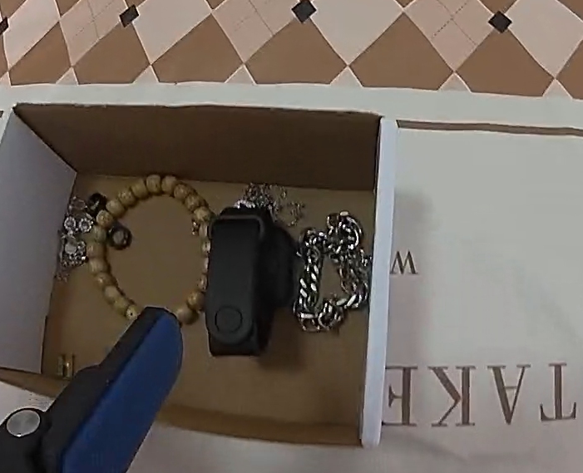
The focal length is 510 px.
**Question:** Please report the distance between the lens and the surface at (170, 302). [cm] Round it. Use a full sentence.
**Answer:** Looking through the camera, the surface at (170, 302) is about 25 centimetres away.

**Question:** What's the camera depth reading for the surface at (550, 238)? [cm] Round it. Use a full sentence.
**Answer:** In camera coordinates, the surface at (550, 238) has a depth of 23 centimetres.

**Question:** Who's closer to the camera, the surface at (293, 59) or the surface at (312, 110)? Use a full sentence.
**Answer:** Comparing the surface at (293, 59) and the surface at (312, 110), the smaller distance from the camera belongs to the surface at (312, 110).

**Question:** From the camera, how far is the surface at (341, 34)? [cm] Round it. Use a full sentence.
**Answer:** Along the camera's viewing axis, the surface at (341, 34) is 28 centimetres out.

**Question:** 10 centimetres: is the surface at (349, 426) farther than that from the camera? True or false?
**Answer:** True.

